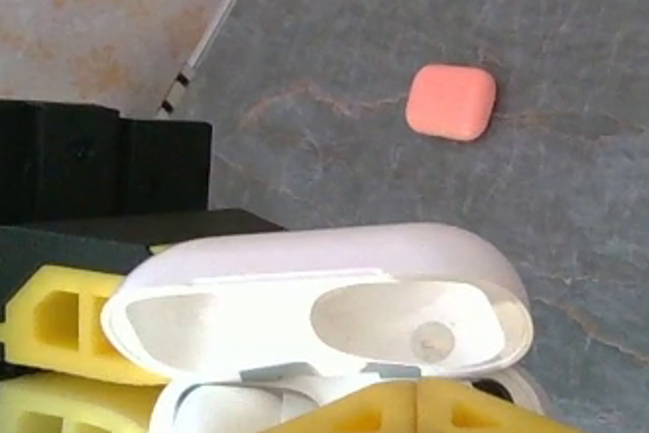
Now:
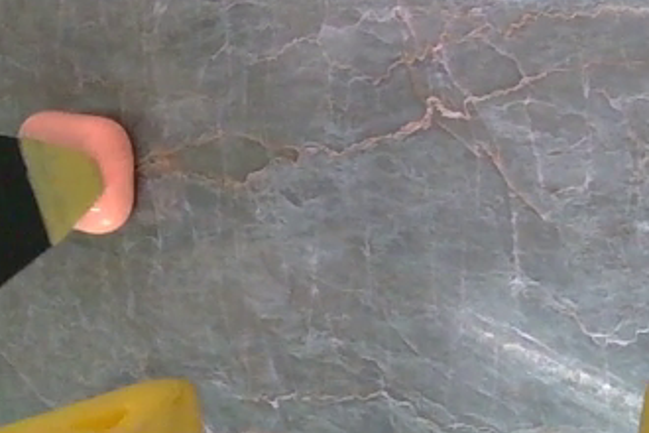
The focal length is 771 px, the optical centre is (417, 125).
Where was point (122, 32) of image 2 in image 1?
[528, 37]
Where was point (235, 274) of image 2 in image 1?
[565, 195]
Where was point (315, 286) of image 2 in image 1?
[628, 210]
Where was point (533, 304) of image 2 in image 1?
out of view
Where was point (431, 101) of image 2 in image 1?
out of view
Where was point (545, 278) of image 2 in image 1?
out of view
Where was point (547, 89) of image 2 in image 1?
out of view
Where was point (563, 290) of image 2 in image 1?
out of view
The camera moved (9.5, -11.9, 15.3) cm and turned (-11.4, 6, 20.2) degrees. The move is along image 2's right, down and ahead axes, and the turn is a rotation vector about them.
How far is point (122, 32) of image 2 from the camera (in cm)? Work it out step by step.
Same point in image 1: (528, 37)
Lens distortion: small
Without the rotation = (528, 37) rotated by (11.4, -6, -20.2) degrees = (385, -140)
Disparity in x = 385 − 122 = 263 px
Pixels from centre = 385 − 417 = -32 px
Depth = (focal length × move right − pixels from centre × move ahead) / disparity = (771 × 9.5 − (-32) × 15.3) / 263 = (7324.5 − (-489.6)) / 263 = 7814.1 / 263 = 29.7 cm
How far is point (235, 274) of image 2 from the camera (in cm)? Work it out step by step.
Same point in image 1: (565, 195)
Lens distortion: small
Without the rotation = (565, 195) rotated by (11.4, -6, -20.2) degrees = (473, 3)
Disparity in y = 3 − 274 = -271 px
Pixels from centre = 3 − 125 = -122 px
Depth = (focal length × move down − pixels from centre × move ahead) / disparity = (771 × (-11.9) − (-122) × 15.3) / (-271) = (-9174.9 − (-1866.6)) / (-271) = -7308.3 / (-271) = 27.0 cm
